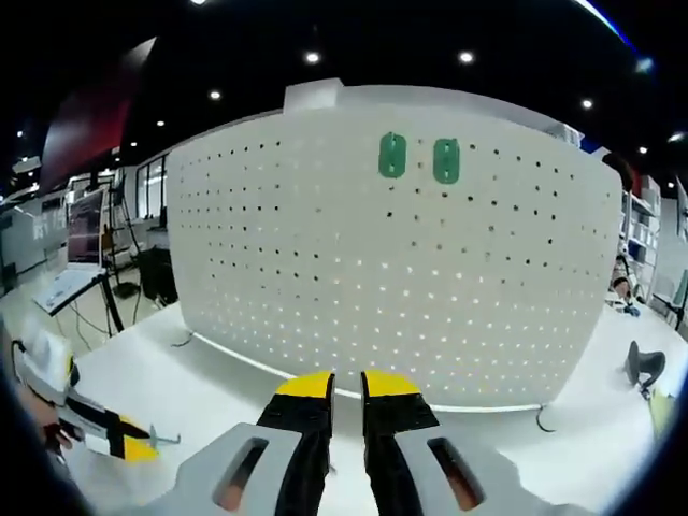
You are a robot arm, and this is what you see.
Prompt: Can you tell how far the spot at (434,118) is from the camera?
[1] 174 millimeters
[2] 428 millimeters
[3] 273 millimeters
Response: 1

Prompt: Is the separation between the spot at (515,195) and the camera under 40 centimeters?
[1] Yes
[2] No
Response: 1

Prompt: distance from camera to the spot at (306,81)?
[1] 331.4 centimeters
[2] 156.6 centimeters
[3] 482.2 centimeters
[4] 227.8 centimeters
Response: 4

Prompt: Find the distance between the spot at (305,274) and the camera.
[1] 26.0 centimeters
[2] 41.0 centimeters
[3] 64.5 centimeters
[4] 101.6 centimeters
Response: 1

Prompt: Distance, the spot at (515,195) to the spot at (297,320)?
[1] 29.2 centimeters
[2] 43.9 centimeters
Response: 1

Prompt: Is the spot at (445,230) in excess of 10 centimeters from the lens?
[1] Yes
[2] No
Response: 1

